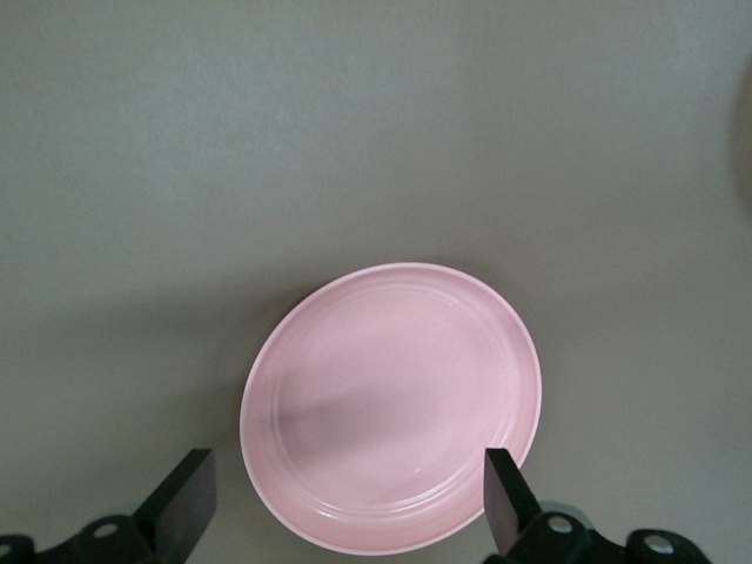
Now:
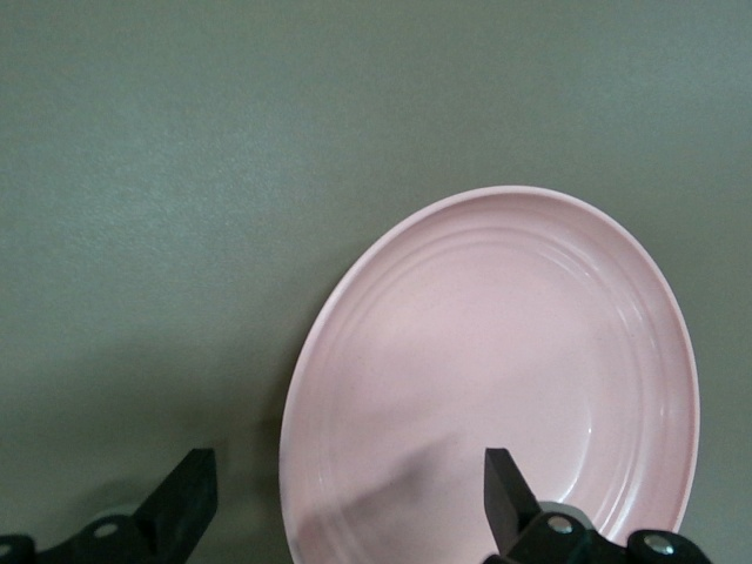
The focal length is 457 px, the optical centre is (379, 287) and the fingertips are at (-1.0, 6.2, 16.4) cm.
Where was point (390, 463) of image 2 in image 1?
[315, 401]
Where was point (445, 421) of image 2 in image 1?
[362, 381]
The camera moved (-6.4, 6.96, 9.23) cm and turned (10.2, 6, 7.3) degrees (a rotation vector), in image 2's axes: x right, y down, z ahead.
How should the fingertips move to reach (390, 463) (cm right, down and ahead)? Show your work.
In image 1: (315, 401)
Lens distortion: small
With the camera's turn undone = (315, 401) rotated by (-10.2, -6, -7.3) degrees = (281, 507)
Parallax in x = 281 − 390 = -109 px
Pixels from centre = 281 − 379 = -98 px
Depth = (focal length × move right − pixels from centre × move ahead) ÷ parallax = (457 × (-6.4) − (-98) × 9.23) ÷ (-109) = (-2924.8 − (-904.54)) ÷ (-109) = -2020.26 ÷ (-109) = 18.5 cm
Right of the camera = (x − centre x) × depth ÷ focal length = (390 − 379) × 18.5 ÷ 457 = 0.4 cm
Down from the camera = (y − centre y) × depth ÷ focal length = (463 − 287) × 18.5 ÷ 457 = 7.1 cm
From the fingertips = (right, down, depth) − fingertips = (0.4, 7.1, 18.5) − (-1.0, 6.2, 16.4) = (1.4, 0.9, 2.1) cm
Is that point where the fingertips would close? no
